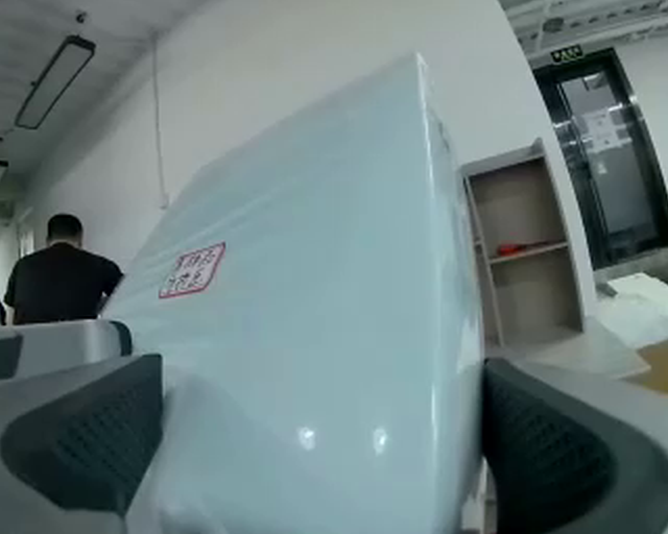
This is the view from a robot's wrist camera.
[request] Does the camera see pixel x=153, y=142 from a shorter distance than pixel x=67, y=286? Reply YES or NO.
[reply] NO.
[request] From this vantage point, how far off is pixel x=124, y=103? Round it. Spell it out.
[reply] One hundred ninety-three centimetres.
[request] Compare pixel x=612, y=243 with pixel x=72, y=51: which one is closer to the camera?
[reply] Pixel x=72, y=51.
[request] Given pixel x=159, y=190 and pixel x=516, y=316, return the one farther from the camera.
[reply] Pixel x=159, y=190.
